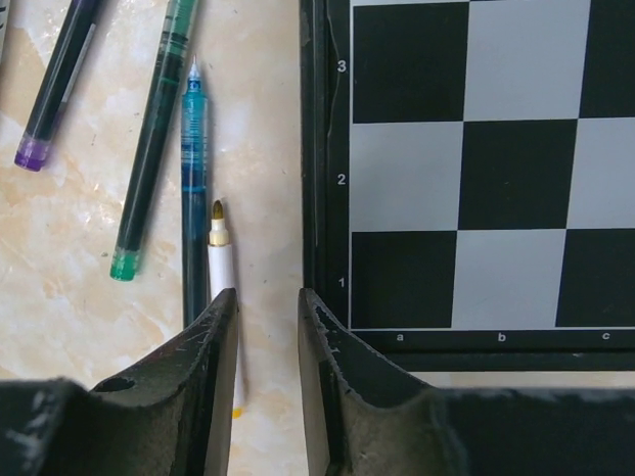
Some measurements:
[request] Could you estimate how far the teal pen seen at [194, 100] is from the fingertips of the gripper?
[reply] From the fingertips, the distance to the teal pen seen at [194, 100] comes to 7.3 centimetres.
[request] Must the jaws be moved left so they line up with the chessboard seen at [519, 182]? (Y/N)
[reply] N.
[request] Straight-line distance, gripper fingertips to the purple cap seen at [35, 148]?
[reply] Measured from the fingertips, the purple cap seen at [35, 148] is 10.2 centimetres away.
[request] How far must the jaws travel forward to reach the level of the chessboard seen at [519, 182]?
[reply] The forward distance from the fingertips along the tool axis to the chessboard seen at [519, 182] is 2.4 centimetres.
